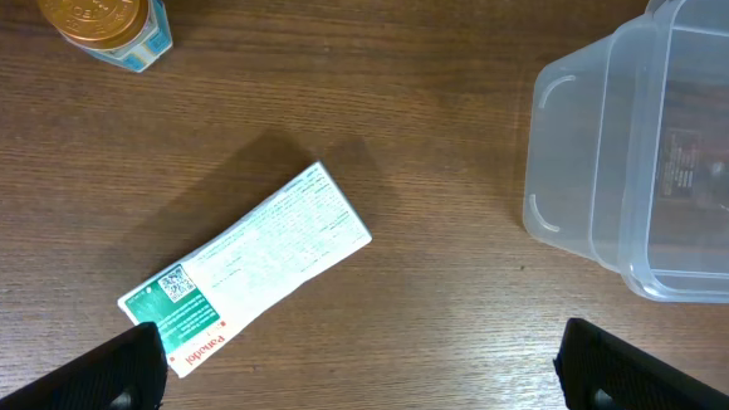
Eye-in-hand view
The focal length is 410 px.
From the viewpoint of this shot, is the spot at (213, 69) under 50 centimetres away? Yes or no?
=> Yes
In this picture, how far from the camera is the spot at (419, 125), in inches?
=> 9.7 inches
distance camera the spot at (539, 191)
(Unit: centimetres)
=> 24.5 centimetres
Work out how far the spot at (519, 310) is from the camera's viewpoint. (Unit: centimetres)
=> 27.0 centimetres
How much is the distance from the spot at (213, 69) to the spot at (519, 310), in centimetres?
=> 23.9 centimetres
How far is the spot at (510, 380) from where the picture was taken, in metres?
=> 0.273 metres
